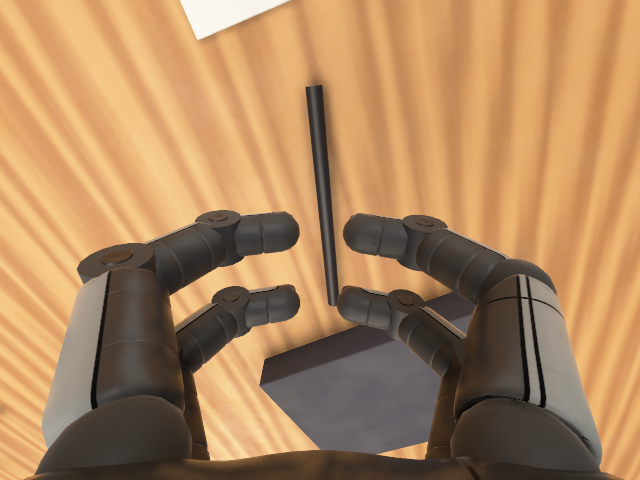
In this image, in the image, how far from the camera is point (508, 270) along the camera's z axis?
7.5 cm

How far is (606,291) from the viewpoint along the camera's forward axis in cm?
27.9

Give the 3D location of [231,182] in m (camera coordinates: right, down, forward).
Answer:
(-0.072, -0.047, 0.225)

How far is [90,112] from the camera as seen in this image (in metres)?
0.200

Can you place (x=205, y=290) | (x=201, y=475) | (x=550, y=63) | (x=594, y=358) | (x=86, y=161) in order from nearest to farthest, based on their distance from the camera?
(x=201, y=475)
(x=550, y=63)
(x=86, y=161)
(x=205, y=290)
(x=594, y=358)

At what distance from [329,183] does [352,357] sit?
0.171 m

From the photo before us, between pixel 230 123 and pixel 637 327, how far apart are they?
461mm

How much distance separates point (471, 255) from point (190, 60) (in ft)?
0.684

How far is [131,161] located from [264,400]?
1.043ft

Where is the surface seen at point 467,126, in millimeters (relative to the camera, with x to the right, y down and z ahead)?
(109, -84, 205)

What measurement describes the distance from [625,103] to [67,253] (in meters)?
0.469

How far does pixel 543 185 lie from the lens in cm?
22.7

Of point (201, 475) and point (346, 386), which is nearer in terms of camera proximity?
point (201, 475)

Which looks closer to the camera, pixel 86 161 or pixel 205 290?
pixel 86 161

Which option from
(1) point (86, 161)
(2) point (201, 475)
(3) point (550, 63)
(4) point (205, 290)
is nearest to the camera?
(2) point (201, 475)

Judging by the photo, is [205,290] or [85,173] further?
[205,290]

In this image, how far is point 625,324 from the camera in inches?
11.82

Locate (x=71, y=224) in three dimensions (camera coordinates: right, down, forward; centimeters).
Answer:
(-21.7, -1.4, 24.3)

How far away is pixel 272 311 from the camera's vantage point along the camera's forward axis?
119 mm

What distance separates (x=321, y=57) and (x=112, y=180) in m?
0.188

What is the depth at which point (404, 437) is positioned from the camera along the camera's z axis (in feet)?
1.123

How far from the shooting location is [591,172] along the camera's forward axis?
22.2 centimetres

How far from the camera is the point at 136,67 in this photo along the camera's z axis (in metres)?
0.187
